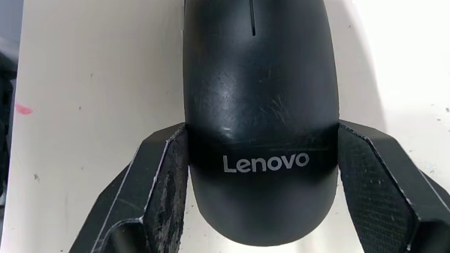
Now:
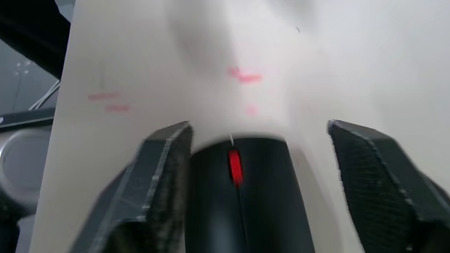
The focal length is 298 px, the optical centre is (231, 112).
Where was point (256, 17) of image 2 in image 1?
out of view
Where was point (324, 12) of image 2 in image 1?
out of view
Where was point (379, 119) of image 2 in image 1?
out of view
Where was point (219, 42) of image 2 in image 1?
out of view
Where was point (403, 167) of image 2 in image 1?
on the gripper
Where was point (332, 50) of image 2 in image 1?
out of view
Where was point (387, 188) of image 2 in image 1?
on the gripper
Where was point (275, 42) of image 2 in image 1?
out of view
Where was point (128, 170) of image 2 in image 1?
on the gripper
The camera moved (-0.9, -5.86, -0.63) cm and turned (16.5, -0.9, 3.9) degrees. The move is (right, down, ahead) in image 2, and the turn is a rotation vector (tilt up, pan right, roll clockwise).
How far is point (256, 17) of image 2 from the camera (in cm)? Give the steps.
Match in image 1: out of view, so can't triangulate
Estimated depth ≈ 20.5 cm
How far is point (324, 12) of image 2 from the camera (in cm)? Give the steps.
Match in image 1: out of view, so can't triangulate
Estimated depth ≈ 20.2 cm
